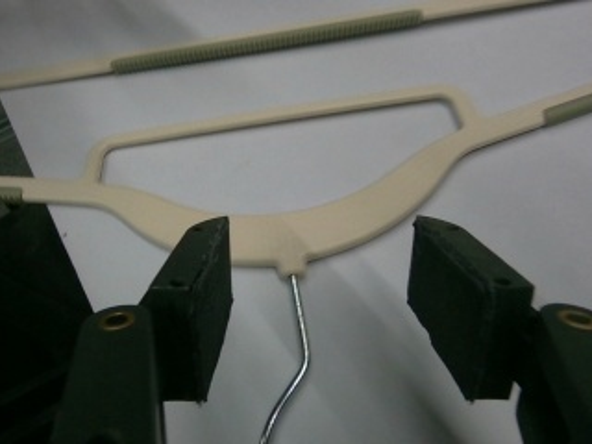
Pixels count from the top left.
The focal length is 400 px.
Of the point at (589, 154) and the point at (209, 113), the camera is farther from the point at (209, 113).
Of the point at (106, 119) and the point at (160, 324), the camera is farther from the point at (106, 119).
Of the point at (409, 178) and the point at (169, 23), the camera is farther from the point at (169, 23).
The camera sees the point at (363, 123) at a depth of sixteen centimetres.
